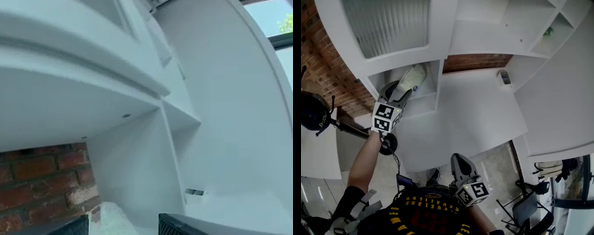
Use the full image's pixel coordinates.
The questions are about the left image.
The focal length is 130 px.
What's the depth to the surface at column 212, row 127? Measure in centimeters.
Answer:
Approx. 82.5 cm
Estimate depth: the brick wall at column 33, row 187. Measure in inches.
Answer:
Approx. 8.6 in
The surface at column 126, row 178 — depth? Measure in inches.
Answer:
Approx. 10.0 in
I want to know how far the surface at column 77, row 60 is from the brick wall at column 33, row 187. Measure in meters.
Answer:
Approx. 0.333 m
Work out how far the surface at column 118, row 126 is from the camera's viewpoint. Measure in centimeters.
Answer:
Approx. 27.2 cm
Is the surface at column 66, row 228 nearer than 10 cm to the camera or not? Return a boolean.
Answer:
True
